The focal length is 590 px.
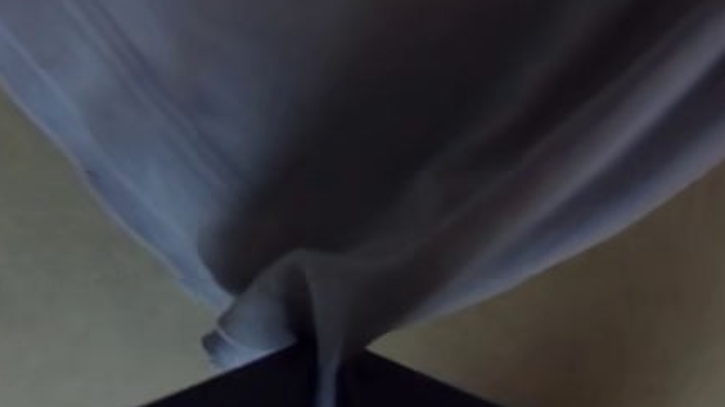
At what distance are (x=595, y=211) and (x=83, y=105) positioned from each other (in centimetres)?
12.1

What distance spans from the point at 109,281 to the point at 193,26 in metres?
0.06

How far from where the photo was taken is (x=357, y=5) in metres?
0.12

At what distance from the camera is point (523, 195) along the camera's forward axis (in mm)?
129

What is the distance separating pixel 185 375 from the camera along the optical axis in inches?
5.43

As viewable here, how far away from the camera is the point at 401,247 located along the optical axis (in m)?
0.13

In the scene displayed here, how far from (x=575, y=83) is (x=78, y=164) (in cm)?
11.3

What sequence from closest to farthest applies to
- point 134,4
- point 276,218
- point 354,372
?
point 354,372 < point 134,4 < point 276,218

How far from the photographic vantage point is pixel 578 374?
157 mm

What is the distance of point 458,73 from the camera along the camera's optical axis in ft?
0.41

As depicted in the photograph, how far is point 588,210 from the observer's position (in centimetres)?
13.6

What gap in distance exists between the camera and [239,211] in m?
0.13

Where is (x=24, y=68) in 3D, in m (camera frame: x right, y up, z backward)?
(-0.072, 0.029, -0.108)

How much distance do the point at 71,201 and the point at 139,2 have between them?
0.05 m

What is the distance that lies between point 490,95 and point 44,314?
0.12 meters

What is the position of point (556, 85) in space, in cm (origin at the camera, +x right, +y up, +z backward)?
(4.4, 2.7, -12.5)

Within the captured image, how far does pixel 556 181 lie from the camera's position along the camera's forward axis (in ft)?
0.43

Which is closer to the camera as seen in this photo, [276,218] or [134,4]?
[134,4]

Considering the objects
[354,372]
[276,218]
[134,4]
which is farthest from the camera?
[276,218]

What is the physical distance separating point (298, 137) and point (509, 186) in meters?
0.05

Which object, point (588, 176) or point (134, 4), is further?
point (588, 176)

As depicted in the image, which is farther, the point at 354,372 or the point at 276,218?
the point at 276,218

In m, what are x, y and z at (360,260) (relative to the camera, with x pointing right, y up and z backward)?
(0.000, -0.013, -0.130)
